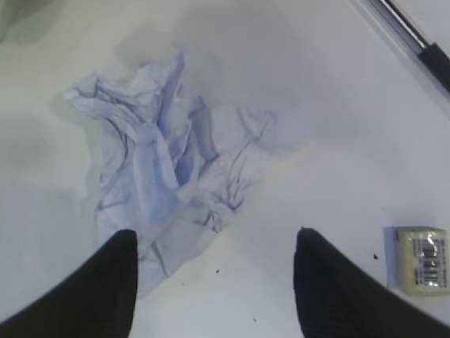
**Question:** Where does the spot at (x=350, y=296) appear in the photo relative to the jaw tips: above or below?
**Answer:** below

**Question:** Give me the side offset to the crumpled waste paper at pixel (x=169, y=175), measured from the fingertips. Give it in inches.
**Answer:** left by 0.7 inches

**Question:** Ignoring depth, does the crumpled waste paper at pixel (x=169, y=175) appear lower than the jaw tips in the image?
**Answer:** no

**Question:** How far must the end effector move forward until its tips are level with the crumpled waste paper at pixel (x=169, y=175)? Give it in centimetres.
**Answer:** 4.4 centimetres

